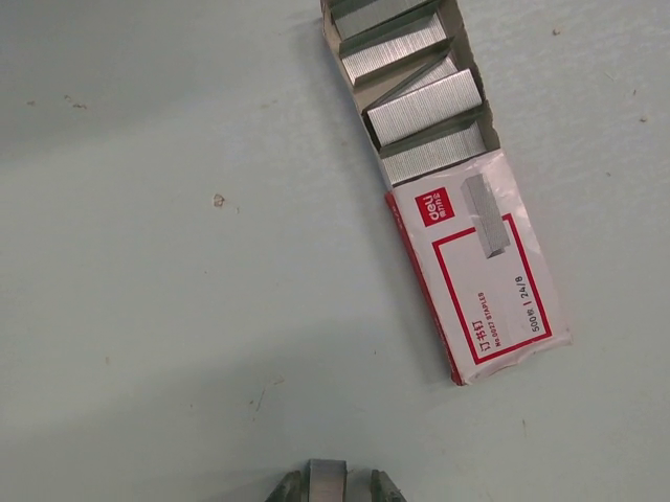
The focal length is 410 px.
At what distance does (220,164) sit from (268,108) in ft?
0.072

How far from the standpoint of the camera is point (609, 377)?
0.441 ft

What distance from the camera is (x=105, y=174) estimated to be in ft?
0.402

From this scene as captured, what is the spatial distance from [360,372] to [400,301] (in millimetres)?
28

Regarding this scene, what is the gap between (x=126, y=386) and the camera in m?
0.138

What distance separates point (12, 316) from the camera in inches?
5.19

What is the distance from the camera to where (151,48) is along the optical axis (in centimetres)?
11.0

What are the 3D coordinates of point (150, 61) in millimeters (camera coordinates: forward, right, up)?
(111, -52, 53)

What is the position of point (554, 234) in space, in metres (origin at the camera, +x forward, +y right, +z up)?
(0.125, 0.066, 0.006)

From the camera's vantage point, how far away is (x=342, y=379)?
0.444ft

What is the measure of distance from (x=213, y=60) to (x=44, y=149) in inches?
2.29

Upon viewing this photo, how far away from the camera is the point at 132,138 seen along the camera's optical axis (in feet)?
0.390

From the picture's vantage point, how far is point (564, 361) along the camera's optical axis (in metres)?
0.134

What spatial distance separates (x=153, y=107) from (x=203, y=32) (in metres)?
0.025

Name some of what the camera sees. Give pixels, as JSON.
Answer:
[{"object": "staples", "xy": [326, 476]}]

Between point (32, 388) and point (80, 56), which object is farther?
point (32, 388)
